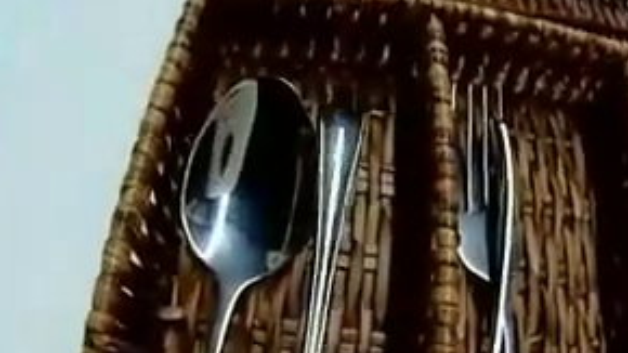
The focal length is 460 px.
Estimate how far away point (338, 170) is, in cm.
15.5
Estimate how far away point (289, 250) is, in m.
0.147
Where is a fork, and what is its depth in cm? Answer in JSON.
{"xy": [486, 148], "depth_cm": 15.8}
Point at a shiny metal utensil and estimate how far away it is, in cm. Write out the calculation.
Location: (245, 185)
Endpoints: (187, 236), (306, 236)
Size in pixels = 306 − 187 = 119 px
Real size ≈ 3.9 cm
Distance from the camera = focal length × real size ÷ size in pixels = 460 × 3.9 ÷ 119 = 15.1 cm
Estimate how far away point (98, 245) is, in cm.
16.4
